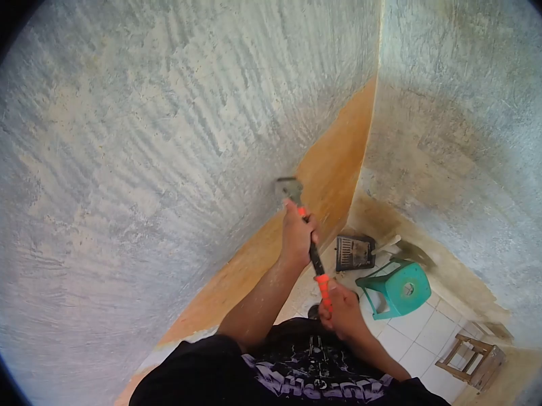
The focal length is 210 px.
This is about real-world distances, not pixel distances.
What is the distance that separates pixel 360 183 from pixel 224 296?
0.803m

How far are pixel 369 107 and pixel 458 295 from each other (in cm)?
128.5

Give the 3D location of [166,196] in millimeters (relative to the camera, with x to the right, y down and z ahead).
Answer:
(-128, -9, 232)

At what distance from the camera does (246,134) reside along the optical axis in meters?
0.275

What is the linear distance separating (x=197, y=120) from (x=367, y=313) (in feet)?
5.045

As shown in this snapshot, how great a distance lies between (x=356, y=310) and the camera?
313mm

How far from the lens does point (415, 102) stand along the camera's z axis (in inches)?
16.19

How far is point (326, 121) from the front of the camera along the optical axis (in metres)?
0.410

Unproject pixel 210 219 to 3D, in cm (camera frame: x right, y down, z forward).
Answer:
(-9.7, 2.6, 32.6)

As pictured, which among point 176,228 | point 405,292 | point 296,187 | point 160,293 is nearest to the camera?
point 176,228

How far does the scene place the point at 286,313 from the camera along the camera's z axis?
55.57 inches

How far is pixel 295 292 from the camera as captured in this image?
1420 millimetres

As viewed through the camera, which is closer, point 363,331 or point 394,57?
point 363,331

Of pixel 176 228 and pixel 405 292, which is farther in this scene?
pixel 405 292

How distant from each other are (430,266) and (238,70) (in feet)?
4.509

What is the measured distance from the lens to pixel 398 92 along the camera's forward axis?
0.427 meters

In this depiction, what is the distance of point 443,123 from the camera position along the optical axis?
38.0 cm

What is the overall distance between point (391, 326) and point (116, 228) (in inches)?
65.26

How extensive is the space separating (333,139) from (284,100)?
0.244m

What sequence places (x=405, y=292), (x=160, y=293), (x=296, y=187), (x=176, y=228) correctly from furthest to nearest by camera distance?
1. (x=405, y=292)
2. (x=296, y=187)
3. (x=160, y=293)
4. (x=176, y=228)

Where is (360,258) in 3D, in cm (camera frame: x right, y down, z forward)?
(64.1, 40.1, 137.1)

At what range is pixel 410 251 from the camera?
1.018 m

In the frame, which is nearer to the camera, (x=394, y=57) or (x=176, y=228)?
(x=176, y=228)
